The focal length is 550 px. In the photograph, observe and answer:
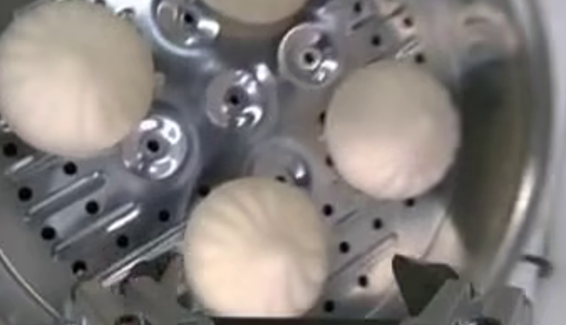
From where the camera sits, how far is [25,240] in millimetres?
268

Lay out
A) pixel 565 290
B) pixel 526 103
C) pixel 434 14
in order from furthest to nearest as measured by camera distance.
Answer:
pixel 565 290
pixel 434 14
pixel 526 103

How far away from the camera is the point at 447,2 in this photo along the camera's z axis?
0.315 meters

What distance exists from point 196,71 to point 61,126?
0.274 ft

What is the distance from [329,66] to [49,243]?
17.9 cm

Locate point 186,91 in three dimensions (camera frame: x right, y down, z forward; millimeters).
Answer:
(-53, -39, 297)

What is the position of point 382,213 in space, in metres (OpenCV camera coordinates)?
(0.057, 0.029, 0.321)

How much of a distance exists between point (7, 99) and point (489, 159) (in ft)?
0.787

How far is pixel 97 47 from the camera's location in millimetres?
242

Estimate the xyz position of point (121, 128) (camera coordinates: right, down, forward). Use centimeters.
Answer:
(-7.7, -1.6, 25.9)

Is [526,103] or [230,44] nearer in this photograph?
[526,103]

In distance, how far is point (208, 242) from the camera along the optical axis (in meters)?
0.258

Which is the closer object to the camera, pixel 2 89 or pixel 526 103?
pixel 2 89

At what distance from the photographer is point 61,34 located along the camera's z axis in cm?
23.8

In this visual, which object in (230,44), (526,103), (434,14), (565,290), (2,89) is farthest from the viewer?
(565,290)

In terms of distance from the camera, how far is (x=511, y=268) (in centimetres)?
25.4

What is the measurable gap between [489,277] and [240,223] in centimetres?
11.7

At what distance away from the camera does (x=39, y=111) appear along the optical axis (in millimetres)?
239

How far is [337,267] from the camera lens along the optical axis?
12.35 inches

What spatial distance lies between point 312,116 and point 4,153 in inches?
6.46

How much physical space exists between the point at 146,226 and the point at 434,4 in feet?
0.692

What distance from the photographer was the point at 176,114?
0.295m

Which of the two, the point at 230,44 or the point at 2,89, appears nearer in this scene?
the point at 2,89
